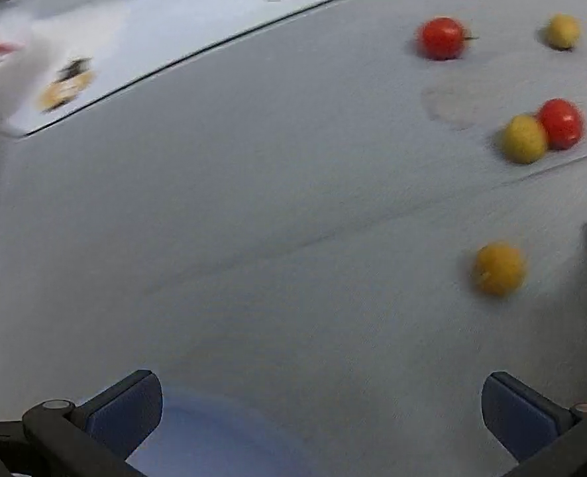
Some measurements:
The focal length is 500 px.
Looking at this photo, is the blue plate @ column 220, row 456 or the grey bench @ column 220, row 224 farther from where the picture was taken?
The grey bench
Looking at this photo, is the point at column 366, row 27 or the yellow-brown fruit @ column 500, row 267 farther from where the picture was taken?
The point at column 366, row 27
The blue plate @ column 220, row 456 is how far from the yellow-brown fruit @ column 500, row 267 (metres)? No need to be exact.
0.16 metres
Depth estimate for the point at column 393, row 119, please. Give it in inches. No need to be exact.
12 inches
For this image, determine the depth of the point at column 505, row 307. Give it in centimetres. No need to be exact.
23 centimetres
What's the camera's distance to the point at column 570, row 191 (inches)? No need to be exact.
10 inches
